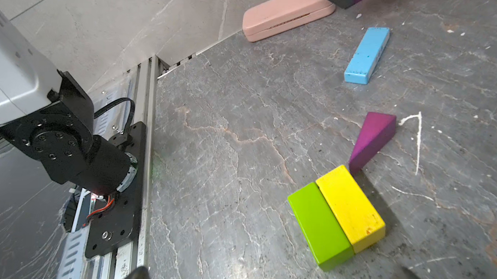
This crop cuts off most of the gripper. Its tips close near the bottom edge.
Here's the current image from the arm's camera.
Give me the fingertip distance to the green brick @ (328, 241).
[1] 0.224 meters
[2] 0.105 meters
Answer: 2
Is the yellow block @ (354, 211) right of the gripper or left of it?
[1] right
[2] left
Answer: 1
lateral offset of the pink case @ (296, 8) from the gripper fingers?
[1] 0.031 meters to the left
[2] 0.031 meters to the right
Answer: 2
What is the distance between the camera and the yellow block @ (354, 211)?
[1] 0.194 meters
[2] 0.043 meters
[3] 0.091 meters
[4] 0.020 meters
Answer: 1
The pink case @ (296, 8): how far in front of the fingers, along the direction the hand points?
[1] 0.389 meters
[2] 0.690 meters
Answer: 1
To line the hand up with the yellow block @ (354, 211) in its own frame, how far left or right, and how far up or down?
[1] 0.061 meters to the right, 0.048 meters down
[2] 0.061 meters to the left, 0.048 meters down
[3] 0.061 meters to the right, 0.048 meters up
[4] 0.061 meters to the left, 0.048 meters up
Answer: 1
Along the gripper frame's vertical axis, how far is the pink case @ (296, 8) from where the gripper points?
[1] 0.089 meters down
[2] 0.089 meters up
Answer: 2
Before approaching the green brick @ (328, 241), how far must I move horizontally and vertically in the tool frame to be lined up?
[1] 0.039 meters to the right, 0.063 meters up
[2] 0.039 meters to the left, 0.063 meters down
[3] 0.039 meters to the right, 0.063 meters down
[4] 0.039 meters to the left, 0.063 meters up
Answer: 3
